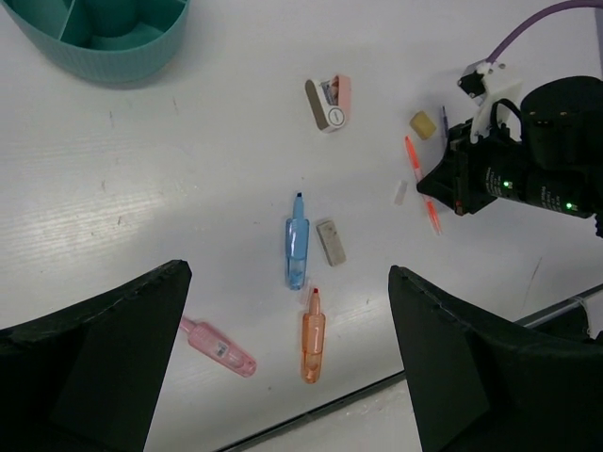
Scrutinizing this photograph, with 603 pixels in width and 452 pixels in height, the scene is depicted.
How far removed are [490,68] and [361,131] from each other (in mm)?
160

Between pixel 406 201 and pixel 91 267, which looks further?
pixel 406 201

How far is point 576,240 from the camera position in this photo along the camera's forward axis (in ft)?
2.071

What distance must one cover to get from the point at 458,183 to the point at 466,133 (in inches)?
2.16

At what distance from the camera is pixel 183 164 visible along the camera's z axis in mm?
395

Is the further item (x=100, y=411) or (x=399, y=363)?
(x=399, y=363)

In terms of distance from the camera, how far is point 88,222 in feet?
1.190

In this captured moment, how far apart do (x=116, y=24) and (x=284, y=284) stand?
308 millimetres

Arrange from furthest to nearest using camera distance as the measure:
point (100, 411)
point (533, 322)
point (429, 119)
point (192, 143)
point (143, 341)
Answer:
1. point (533, 322)
2. point (429, 119)
3. point (192, 143)
4. point (143, 341)
5. point (100, 411)

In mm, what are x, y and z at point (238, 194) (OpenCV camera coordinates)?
(-70, -39, 417)

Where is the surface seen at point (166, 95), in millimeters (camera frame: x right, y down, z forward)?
(-142, -141, 388)

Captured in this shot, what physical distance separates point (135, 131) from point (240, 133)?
0.360ft

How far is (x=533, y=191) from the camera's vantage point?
34.7 centimetres

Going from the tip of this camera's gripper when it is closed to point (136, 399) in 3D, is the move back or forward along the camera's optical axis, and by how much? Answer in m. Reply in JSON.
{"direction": "back", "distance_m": 0.044}

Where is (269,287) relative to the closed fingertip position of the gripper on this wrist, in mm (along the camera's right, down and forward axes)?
(-31, 51, 282)

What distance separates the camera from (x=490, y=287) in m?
0.559

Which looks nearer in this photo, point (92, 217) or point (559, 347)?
point (559, 347)

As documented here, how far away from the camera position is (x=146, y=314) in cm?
11.1

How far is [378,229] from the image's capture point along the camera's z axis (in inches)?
19.08

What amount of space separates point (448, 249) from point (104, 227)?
1.443ft

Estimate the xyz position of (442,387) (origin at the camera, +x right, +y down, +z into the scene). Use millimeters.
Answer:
(36, 40, 93)

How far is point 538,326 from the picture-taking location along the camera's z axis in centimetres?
58.5

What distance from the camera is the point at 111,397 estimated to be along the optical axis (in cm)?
9.2

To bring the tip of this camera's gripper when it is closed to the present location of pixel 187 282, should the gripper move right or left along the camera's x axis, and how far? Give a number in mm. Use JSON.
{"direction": "left", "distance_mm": 42}

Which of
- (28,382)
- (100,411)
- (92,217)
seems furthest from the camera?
(92,217)

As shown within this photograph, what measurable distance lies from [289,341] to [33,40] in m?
0.379

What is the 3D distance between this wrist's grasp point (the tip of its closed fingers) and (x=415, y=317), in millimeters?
55
